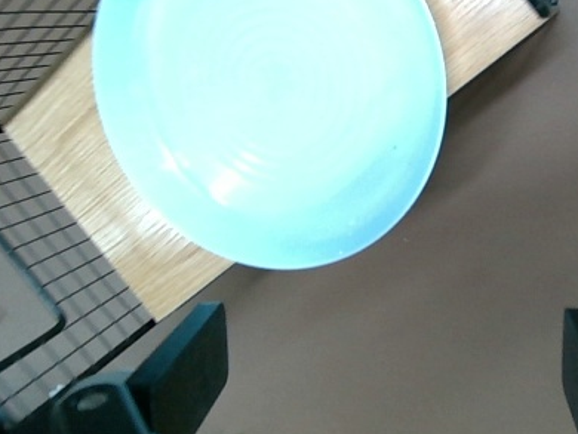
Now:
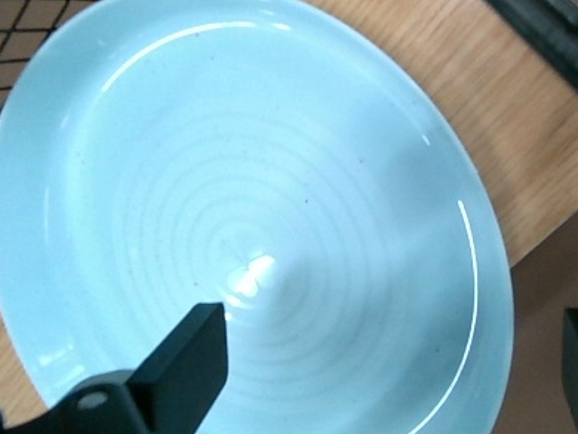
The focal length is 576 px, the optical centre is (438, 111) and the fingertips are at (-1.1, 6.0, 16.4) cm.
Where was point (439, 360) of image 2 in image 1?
[396, 154]
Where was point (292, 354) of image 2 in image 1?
[297, 145]
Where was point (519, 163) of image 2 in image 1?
[461, 29]
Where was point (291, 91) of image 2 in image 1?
out of view
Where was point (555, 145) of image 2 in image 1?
[483, 20]
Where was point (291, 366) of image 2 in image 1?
[295, 152]
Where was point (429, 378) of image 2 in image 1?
[387, 165]
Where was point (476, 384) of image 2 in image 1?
[417, 165]
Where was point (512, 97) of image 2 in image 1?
out of view
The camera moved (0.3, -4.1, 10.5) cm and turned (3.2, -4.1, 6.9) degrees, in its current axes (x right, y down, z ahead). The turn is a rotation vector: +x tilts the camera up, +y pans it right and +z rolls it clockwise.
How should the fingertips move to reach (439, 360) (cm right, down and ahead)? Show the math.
In image 1: (396, 154)
Lens distortion: small
Corrected for the turn = (396, 154) rotated by (-3.2, 4.1, -6.9) degrees = (445, 189)
Shift in y = 189 - 360 = -171 px
Pixels from centre = 189 - 111 = 78 px
Depth = (focal length * move down - pixels from centre * move ahead) / shift = (576 * (-4.1) - 78 * 10.5) / (-171) = (-2361.6 - 819) / (-171) = -3180.6 / (-171) = 18.6 cm
Right of the camera = (x - centre x) * depth / focal length = (439 - 438) * 18.6 / 576 = 0.0 cm
Down from the camera = (y - centre y) * depth / focal length = (360 - 111) * 18.6 / 576 = 8.0 cm
From the fingertips = (right, down, depth) - fingertips = (0.0, 8.0, 18.6) - (-1.1, 6.0, 16.4) = (1.1, 2.0, 2.2) cm
Would the fingertips close on that exact spot? no
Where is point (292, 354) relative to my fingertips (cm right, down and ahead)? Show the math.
In image 1: (297, 145)
Lens distortion: small
Corrected for the turn = (297, 145) rotated by (-3.2, 4.1, -6.9) degrees = (346, 191)
Shift in y = 191 - 354 = -163 px
Pixels from centre = 191 - 111 = 80 px
Depth = (focal length * move down - pixels from centre * move ahead) / shift = (576 * (-4.1) - 80 * 10.5) / (-163) = (-2361.6 - 840) / (-163) = -3201.6 / (-163) = 19.6 cm
Right of the camera = (x - centre x) * depth / focal length = (292 - 438) * 19.6 / 576 = -5.0 cm
Down from the camera = (y - centre y) * depth / focal length = (354 - 111) * 19.6 / 576 = 8.3 cm
From the fingertips = (right, down, depth) - fingertips = (-5.0, 8.3, 19.6) - (-1.1, 6.0, 16.4) = (-3.9, 2.3, 3.2) cm
Would the fingertips close on that exact spot? no
